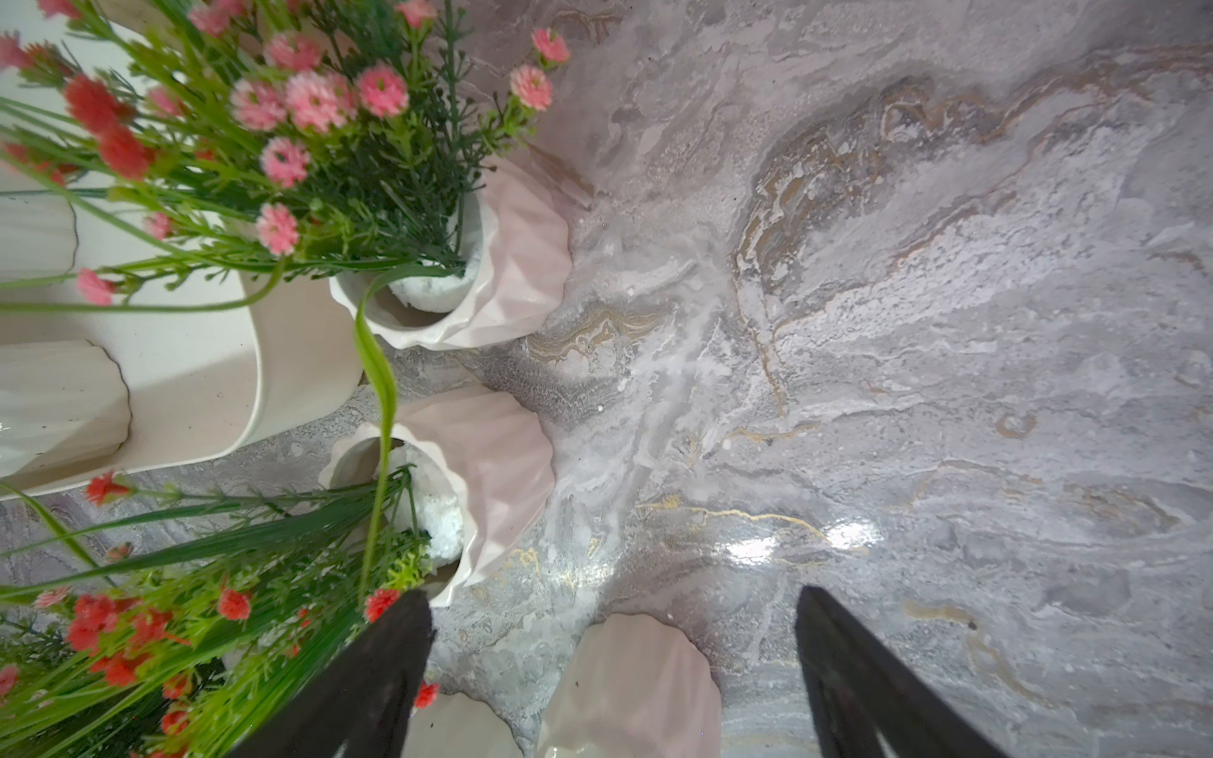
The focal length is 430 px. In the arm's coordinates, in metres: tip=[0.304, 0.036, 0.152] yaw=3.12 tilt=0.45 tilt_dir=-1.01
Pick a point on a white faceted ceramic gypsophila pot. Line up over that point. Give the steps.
White faceted ceramic gypsophila pot: at (512, 216)
Where the gripper would land: (677, 446)
Error right in the picture ≈ -0.061 m
Error up in the picture ≈ 0.102 m
Picture right, in the arm's axes = (cos(yaw), sin(yaw)) = (cos(3.12), sin(3.12)) = (-1.000, 0.022)
Picture up, in the arm's axes = (-sin(yaw), cos(yaw)) = (-0.022, -1.000)
Move = error right × picture right + error up × picture up = -0.061 × (-1.000, 0.022) + 0.102 × (-0.022, -1.000) = (0.059, -0.103) m
Target = tip + move = (0.304, 0.036) + (0.059, -0.103) = (0.363, -0.067) m
Distance to move = √(0.059² + (-0.103)²) = 0.119 m
Lined up already (within 0.02 m)? 0.119 ≥ 0.02, so no
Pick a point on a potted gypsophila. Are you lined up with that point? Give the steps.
Potted gypsophila: at (259, 595)
Where the gripper would land: (677, 446)
Error right in the picture ≈ -0.126 m
Error up in the picture ≈ -0.025 m
Picture right, in the arm's axes = (cos(yaw), sin(yaw)) = (cos(3.12), sin(3.12)) = (-1.000, 0.022)
Picture up, in the arm's axes = (-sin(yaw), cos(yaw)) = (-0.022, -1.000)
Move = error right × picture right + error up × picture up = -0.126 × (-1.000, 0.022) + (-0.025) × (-0.022, -1.000) = (0.127, 0.022) m
Target = tip + move = (0.304, 0.036) + (0.127, 0.022) = (0.431, 0.058) m
Distance to move = √(0.127² + 0.022²) = 0.129 m
Lined up (within 0.02 m)? 0.129 ≥ 0.02, so no
